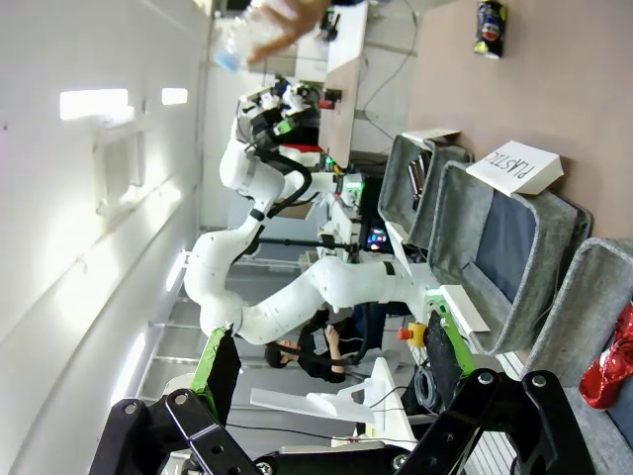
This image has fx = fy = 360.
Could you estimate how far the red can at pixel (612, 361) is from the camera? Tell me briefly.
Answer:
Roughly 274 mm from the viewpoint.
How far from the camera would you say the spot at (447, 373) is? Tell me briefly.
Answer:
Roughly 119 mm from the viewpoint.
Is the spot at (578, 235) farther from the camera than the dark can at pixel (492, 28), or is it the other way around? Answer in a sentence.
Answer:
The dark can at pixel (492, 28), it's more distant.
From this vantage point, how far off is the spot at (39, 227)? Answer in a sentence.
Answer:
It's roughly 1687 mm from the lens.
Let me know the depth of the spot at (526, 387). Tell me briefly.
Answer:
91 mm from the camera.
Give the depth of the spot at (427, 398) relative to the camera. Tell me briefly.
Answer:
Estimated at 1012 mm.
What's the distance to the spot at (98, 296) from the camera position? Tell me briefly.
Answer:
Roughly 2441 mm.
